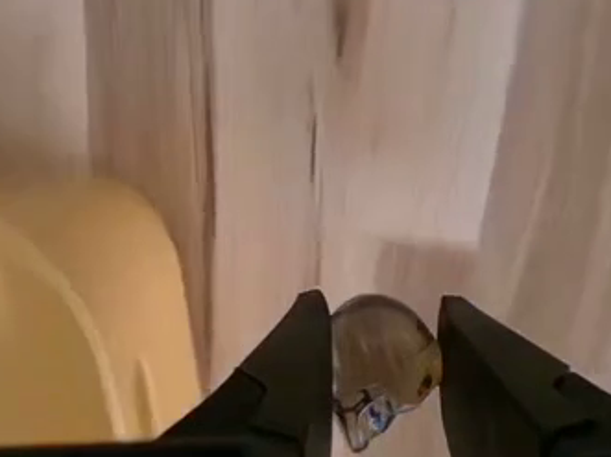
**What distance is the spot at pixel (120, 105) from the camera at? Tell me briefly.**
Maybe 19.6 centimeters.

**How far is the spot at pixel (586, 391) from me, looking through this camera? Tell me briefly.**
6.8 centimeters.

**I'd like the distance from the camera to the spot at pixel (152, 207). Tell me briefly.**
It's 20.5 centimeters away.

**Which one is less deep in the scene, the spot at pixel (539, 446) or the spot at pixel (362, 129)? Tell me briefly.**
The spot at pixel (539, 446) sits closer.

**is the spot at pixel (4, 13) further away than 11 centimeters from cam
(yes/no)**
yes

